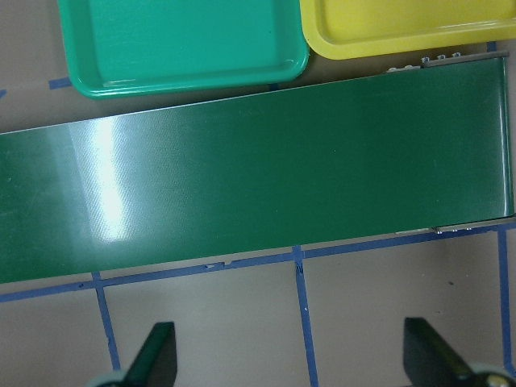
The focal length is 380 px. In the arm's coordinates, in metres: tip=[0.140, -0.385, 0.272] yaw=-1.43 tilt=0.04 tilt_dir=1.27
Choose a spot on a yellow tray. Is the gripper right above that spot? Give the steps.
Yellow tray: at (341, 28)
Where the gripper would land: (279, 231)
Error right in the picture ≈ 0.071 m
Error up in the picture ≈ 0.208 m
Picture right, in the arm's axes = (cos(yaw), sin(yaw)) = (cos(-1.43), sin(-1.43)) = (0.140, -0.990)
Picture up, in the arm's axes = (-sin(yaw), cos(yaw)) = (0.990, 0.140)
Move = error right × picture right + error up × picture up = 0.071 × (0.140, -0.990) + 0.208 × (0.990, 0.140) = (0.216, -0.041) m
Goal = tip + move = (0.140, -0.385) + (0.216, -0.041) = (0.356, -0.426) m
Length of the move = √(0.216² + (-0.041)²) = 0.220 m
Lined up (within 0.02 m)? 0.220 ≥ 0.02, so no
